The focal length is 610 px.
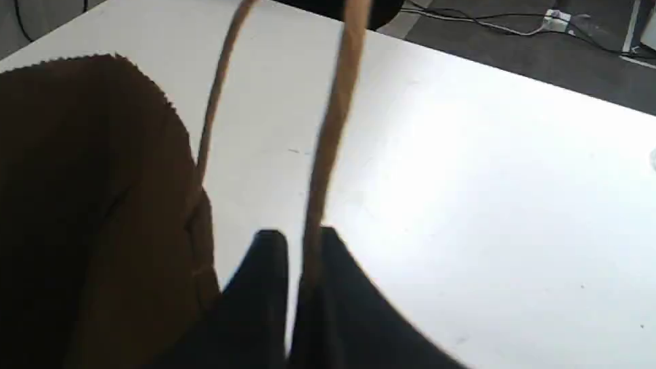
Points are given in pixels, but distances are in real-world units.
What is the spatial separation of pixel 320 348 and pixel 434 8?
244.9 cm

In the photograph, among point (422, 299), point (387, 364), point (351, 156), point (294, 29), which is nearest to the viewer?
point (387, 364)

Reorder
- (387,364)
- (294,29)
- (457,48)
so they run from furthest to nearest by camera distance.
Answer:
(457,48), (294,29), (387,364)

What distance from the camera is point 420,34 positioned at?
2230 mm

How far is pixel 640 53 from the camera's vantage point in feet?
7.49

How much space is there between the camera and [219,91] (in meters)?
0.60

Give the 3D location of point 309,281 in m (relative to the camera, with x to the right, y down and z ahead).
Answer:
(-0.003, 0.015, 0.097)

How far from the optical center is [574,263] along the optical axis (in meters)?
0.50

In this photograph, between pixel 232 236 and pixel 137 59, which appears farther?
pixel 137 59

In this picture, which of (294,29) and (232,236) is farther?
(294,29)

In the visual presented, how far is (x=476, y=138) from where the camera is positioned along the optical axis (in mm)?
601

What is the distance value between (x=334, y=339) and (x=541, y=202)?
0.50 meters

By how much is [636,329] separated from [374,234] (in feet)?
0.64

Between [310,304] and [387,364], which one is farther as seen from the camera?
[310,304]

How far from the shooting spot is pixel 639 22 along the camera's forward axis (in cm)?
245.5

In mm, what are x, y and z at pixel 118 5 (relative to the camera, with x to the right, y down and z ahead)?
(-252, -216, 709)

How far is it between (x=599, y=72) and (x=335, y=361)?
2328 millimetres

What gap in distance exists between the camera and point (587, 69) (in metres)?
2.17

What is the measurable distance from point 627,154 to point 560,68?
66.11 inches

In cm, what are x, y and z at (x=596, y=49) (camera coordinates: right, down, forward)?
(97.5, -49.5, 227.6)

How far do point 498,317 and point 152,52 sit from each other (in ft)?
1.42

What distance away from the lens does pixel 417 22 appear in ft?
7.51

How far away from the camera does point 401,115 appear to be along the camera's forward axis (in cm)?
61.4
